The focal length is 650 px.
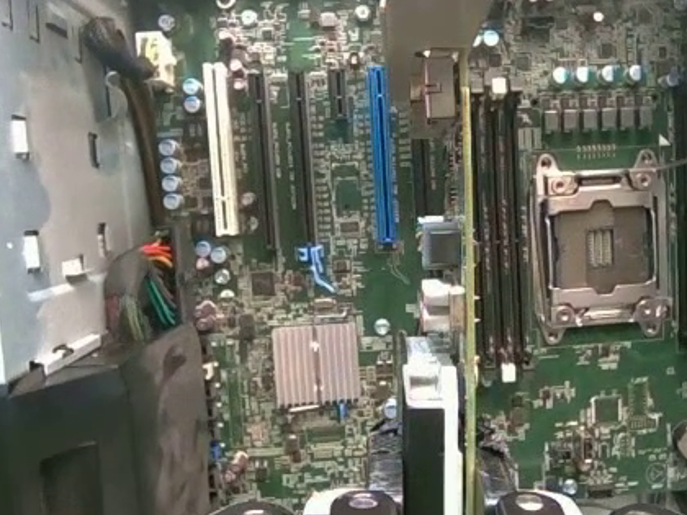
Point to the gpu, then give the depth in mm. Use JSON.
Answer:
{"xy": [435, 429], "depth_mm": 122}

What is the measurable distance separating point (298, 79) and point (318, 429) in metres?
0.186

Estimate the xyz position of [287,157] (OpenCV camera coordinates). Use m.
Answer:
(-0.029, -0.052, 0.341)

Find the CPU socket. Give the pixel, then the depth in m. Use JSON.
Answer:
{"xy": [599, 241], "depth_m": 0.338}

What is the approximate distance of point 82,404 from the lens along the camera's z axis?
222 millimetres

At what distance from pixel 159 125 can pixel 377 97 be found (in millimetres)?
113

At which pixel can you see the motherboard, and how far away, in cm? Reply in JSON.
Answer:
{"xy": [619, 394], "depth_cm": 34.7}

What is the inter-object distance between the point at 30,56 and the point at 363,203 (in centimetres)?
16.7

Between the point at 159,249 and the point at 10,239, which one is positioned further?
the point at 159,249

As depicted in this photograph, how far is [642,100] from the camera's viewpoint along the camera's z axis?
13.05 inches

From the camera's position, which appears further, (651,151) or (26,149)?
(651,151)

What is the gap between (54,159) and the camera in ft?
0.817

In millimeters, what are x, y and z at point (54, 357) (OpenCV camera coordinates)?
(-100, 35, 234)

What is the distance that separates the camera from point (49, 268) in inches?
9.39

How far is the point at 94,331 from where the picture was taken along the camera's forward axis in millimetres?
269

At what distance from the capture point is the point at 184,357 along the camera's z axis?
0.985 ft

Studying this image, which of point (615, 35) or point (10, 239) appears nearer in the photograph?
point (10, 239)

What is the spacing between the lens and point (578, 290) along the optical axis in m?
0.339

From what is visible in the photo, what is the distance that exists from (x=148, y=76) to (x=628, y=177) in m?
0.246

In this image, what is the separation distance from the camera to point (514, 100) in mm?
328
